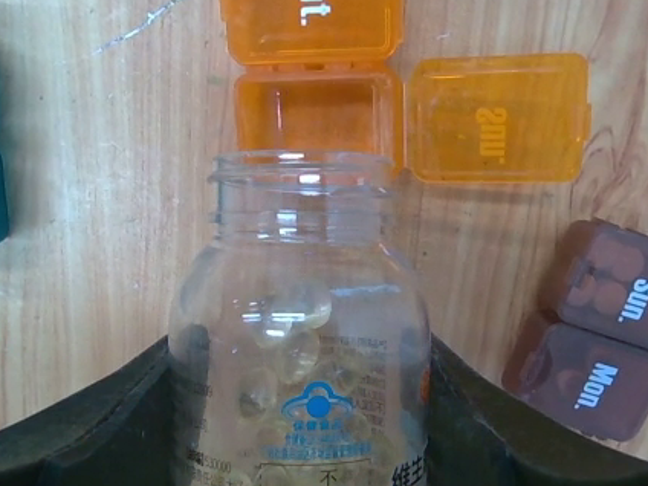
### What is the depth value of point (x=369, y=295) (inches)?
4.0 in

### Depth of point (x=71, y=205) from the viewer (inches)?
6.4 in

### Estimate how far point (x=263, y=424) lies from point (x=613, y=410) in the physical scene. Report lengths in inches.
4.5 in

### Which one is deeper in the image, point (x=263, y=424) or point (x=564, y=285)?
Point (x=564, y=285)

### I want to know how far point (x=335, y=52) is from the camera. Report lengths in inches.
5.3 in

